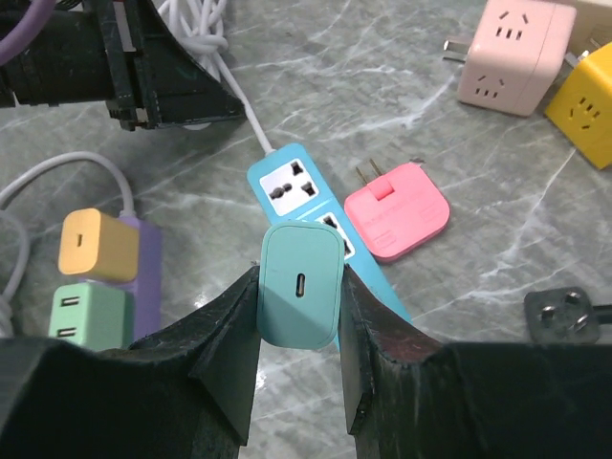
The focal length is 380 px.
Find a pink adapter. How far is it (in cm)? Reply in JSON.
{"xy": [400, 209], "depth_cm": 26.5}
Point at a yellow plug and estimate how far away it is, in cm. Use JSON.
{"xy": [98, 246], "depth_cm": 23.4}
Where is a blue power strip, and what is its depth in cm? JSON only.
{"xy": [290, 186], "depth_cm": 27.2}
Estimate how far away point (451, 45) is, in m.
0.276
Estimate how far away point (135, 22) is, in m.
0.238
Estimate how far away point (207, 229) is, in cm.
30.5
